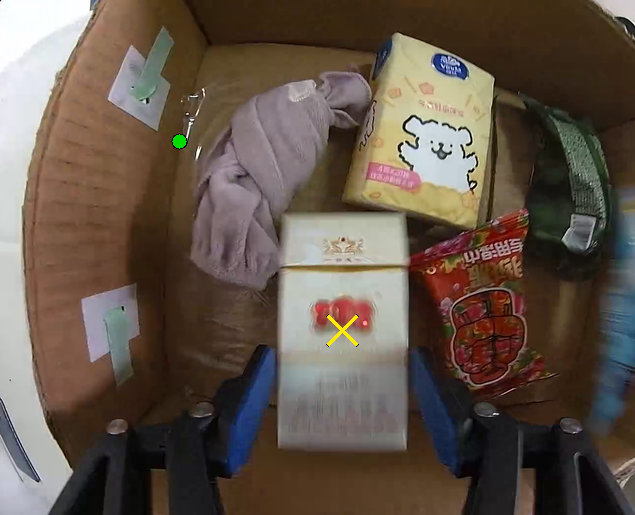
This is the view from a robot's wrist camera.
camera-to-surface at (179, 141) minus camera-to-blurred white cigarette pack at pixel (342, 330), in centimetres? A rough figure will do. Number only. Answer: 5
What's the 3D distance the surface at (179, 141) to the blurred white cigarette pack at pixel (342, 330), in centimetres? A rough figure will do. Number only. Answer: 15
